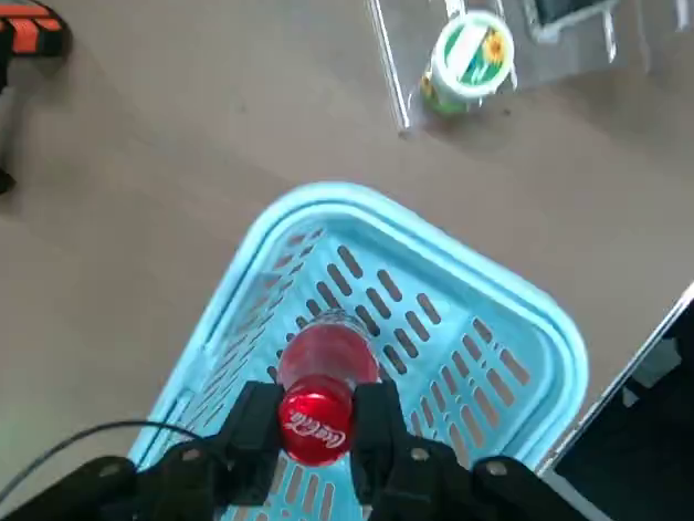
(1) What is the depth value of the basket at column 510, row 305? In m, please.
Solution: 0.254 meters.
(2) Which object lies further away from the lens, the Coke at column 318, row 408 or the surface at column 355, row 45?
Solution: The surface at column 355, row 45.
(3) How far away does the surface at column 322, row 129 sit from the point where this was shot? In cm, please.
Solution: 42.2 centimeters.
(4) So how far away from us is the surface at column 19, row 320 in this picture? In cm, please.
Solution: 47.7 centimeters.
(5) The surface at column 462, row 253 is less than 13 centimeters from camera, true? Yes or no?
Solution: No.
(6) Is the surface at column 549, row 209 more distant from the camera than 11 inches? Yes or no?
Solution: Yes.
